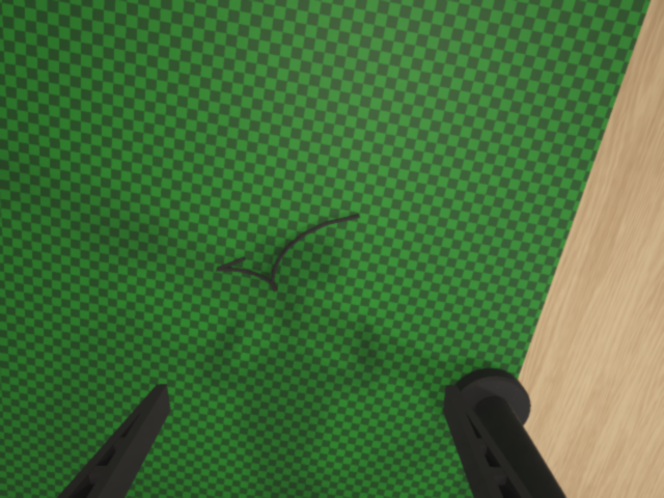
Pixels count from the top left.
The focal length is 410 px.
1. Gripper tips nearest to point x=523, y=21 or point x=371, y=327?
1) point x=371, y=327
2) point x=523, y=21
1
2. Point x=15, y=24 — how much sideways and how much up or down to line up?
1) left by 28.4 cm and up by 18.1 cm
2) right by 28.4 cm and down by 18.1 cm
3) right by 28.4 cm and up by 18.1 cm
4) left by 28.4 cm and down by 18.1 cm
1
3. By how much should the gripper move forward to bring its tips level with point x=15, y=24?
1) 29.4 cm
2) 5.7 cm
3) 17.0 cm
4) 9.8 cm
1
